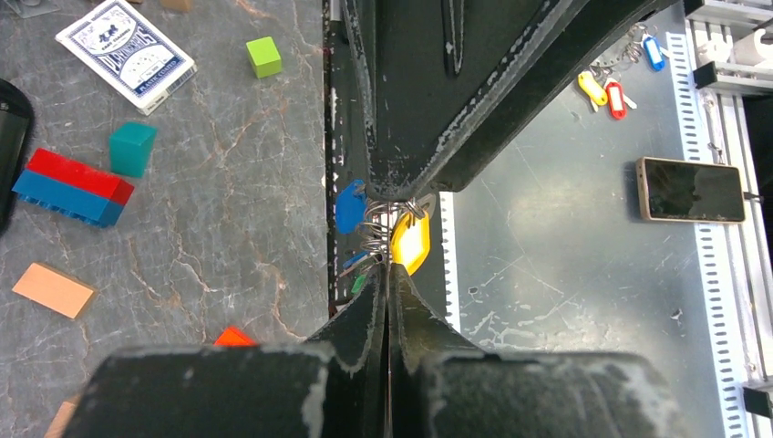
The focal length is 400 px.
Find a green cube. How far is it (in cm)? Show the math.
Position in the image: (265, 56)
Opposite edges: (251, 61), (279, 53)
Apparent size = √((279 - 251)² + (61 - 53)²) = 29 px
Physical size ≈ 2.7 cm
Depth = focal length × physical size / apparent size = 400 × 2.7 / 29 = 37.2 cm
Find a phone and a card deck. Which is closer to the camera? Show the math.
Phone: pixel (690, 189), depth ≈ 49.4 cm
Card deck: pixel (127, 52), depth ≈ 34.5 cm
Depths: 34.5 < 49.4
Answer: card deck
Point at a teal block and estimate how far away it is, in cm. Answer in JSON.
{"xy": [132, 150], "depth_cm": 33.4}
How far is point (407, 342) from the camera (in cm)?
7.5
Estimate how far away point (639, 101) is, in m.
0.511
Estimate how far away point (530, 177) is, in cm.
45.1
